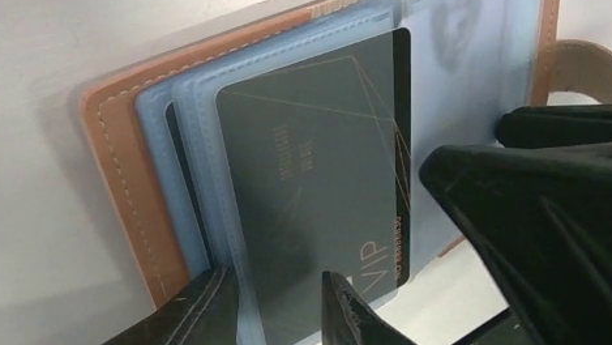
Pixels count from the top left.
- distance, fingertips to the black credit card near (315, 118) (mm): 43
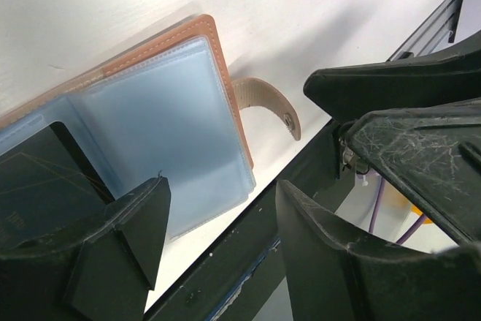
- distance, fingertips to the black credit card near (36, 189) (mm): 75
